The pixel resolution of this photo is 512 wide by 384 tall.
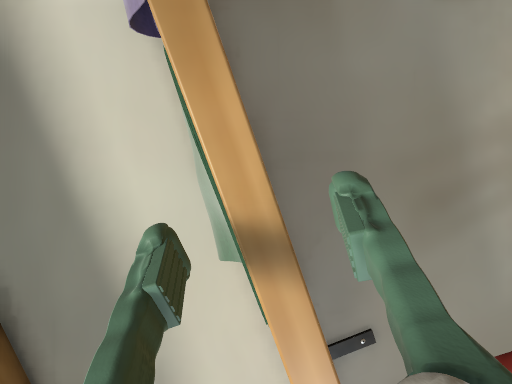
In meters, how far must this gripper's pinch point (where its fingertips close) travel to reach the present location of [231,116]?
0.054

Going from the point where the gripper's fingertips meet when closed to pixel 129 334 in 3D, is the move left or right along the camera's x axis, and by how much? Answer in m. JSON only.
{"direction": "left", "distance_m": 0.037}

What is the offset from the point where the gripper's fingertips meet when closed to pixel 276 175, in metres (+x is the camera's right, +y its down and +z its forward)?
(0.030, -0.040, 0.293)

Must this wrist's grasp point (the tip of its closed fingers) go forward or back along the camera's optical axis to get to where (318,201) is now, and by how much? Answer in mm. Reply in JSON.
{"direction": "forward", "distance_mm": 303}

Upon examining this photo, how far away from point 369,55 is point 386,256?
0.421 m

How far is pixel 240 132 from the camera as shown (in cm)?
14.2

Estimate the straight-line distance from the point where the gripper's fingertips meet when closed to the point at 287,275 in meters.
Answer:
0.036

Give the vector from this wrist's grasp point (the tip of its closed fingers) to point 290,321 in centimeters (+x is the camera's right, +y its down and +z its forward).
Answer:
(1.8, 5.2, 2.0)

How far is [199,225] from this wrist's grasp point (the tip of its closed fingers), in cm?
30.5

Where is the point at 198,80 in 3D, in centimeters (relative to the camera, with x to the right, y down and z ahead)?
(-2.7, -5.2, 13.8)

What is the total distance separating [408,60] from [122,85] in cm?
40.7

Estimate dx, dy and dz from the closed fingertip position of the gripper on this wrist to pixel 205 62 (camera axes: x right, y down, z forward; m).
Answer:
(-0.024, -0.077, 0.002)

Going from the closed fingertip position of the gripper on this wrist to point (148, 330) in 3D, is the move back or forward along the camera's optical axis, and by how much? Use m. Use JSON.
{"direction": "back", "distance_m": 0.040}

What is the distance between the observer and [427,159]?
17.54 inches

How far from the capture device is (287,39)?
1.344 feet

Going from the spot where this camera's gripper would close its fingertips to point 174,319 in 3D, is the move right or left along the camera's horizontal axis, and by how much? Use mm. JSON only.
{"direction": "left", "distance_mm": 30}

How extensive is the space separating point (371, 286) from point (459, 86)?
330 millimetres

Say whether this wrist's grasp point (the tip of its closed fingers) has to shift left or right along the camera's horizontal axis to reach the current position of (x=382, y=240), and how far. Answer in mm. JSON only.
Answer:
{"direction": "right", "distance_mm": 38}

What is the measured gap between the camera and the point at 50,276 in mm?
416

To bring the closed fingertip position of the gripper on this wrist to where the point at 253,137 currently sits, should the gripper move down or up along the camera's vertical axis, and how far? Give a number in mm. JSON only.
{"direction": "up", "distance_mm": 43}
